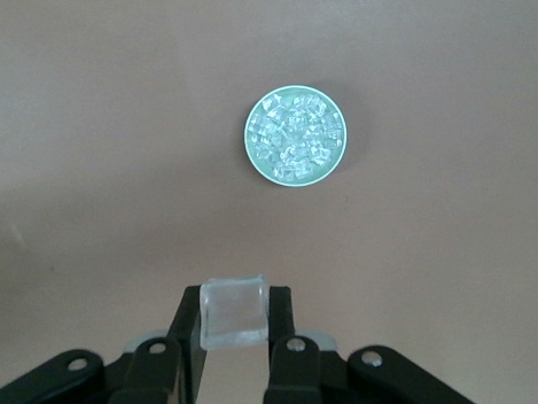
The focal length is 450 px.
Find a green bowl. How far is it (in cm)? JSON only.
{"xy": [288, 92], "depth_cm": 59.0}
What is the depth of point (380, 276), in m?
0.671
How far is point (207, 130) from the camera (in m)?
0.637
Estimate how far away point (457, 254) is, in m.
0.662
